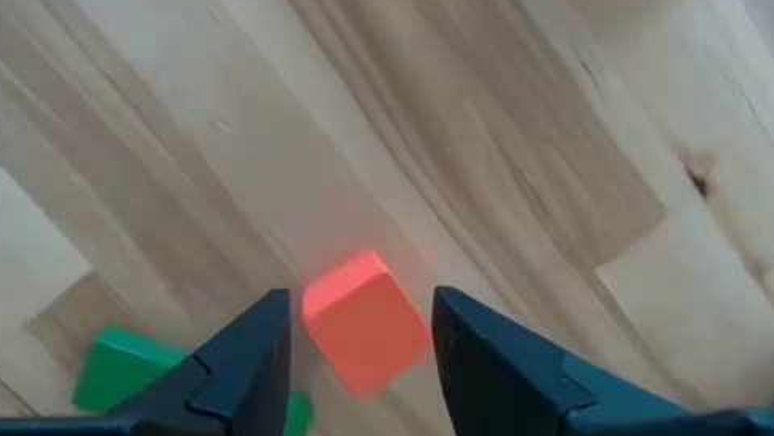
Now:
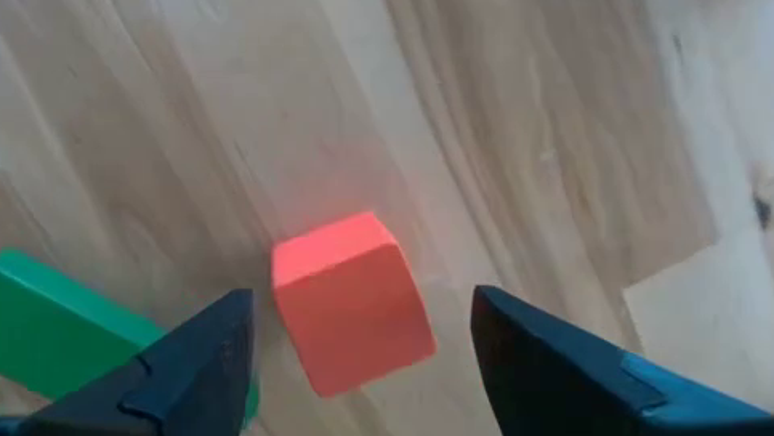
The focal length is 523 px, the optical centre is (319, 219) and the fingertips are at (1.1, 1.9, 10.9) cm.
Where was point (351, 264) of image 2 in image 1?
[357, 293]
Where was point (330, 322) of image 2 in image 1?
[349, 336]
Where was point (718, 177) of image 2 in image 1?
[652, 164]
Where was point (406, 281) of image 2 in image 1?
[400, 298]
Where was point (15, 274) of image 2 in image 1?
[117, 344]
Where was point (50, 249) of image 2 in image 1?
[138, 321]
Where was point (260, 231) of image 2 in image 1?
[291, 280]
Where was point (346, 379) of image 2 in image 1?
[374, 380]
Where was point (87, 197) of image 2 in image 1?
[158, 279]
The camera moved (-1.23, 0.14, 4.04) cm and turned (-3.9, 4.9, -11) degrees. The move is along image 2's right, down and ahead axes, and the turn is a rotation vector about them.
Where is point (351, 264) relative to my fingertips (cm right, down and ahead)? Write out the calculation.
Same point in image 1: (357, 293)
Lens distortion: small
Without the rotation = (357, 293) rotated by (3.9, -4.9, 11) degrees = (301, 259)
Parallax in x = 301 − 351 = -50 px
Pixels from centre = 301 − 319 = -18 px
Depth = (focal length × move right − pixels from centre × move ahead) / parallax = (523 × (-1.23) − (-18) × 4.04) / (-50) = (-643.29 − (-72.72)) / (-50) = -570.57 / (-50) = 11.4 cm
Right of the camera = (x − centre x) × depth / focal length = (351 − 319) × 11.4 / 523 = 0.7 cm
Down from the camera = (y − centre y) × depth / focal length = (264 − 219) × 11.4 / 523 = 1.0 cm
Offset = (right, down, depth) − fingertips = (0.7, 1.0, 11.4) − (1.1, 1.9, 10.9) = (-0.4, -0.9, 0.5) cm
Between the fingers? maybe
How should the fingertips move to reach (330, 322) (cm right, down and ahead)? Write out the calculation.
Same point in image 1: (349, 336)
Lens distortion: small
Without the rotation = (349, 336) rotated by (3.9, -4.9, 11) degrees = (285, 299)
Parallax in x = 285 − 330 = -45 px
Pixels from centre = 285 − 319 = -34 px
Depth = (focal length × move right − pixels from centre × move ahead) / parallax = (523 × (-1.23) − (-34) × 4.04) / (-45) = (-643.29 − (-137.36)) / (-45) = -505.93 / (-45) = 11.2 cm
Right of the camera = (x − centre x) × depth / focal length = (330 − 319) × 11.2 / 523 = 0.2 cm
Down from the camera = (y − centre y) × depth / focal length = (322 − 219) × 11.2 / 523 = 2.2 cm
Offset = (right, down, depth) − fingertips = (0.2, 2.2, 11.2) − (1.1, 1.9, 10.9) = (-0.9, 0.3, 0.3) cm
Between the fingers? yes
